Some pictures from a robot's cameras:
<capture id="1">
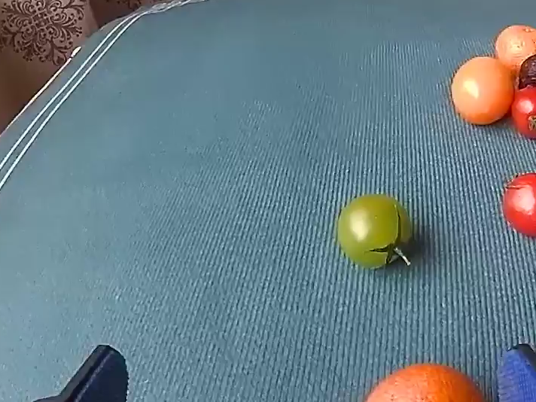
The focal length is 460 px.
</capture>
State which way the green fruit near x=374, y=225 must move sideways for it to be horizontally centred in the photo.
left
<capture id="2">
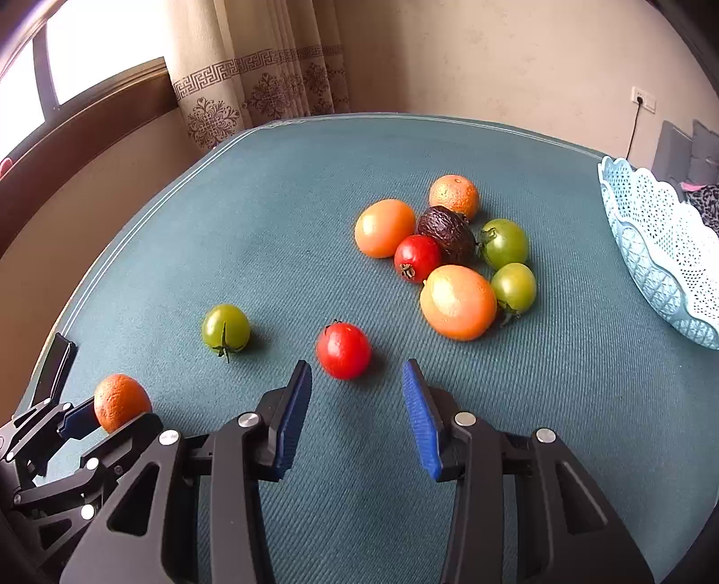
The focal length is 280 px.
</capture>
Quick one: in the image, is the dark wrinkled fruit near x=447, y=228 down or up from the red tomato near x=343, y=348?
up
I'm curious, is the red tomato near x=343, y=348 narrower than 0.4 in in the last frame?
no
